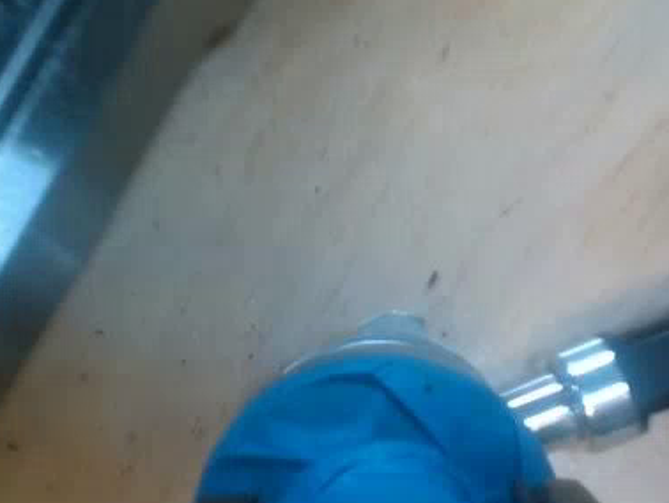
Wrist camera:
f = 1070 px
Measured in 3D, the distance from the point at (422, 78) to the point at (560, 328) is 2.8 inches.
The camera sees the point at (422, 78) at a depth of 10.8 inches.
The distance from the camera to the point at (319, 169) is 10.6 inches.
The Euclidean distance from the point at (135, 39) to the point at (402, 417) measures 4.6 inches.
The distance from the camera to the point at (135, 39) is 8.7 inches.
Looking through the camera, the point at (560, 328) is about 10.4 inches away.
